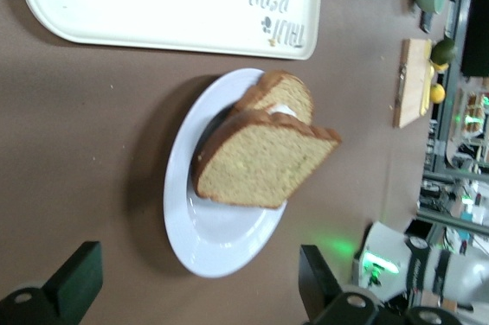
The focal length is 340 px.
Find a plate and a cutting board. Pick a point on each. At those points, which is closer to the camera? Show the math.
Plate: pixel (215, 238), depth ≈ 35.4 cm
Cutting board: pixel (415, 71), depth ≈ 93.8 cm
Depths: 35.4 < 93.8
Closer to the camera: plate
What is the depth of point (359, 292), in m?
0.108
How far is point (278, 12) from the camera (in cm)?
40.8
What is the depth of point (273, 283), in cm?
51.5
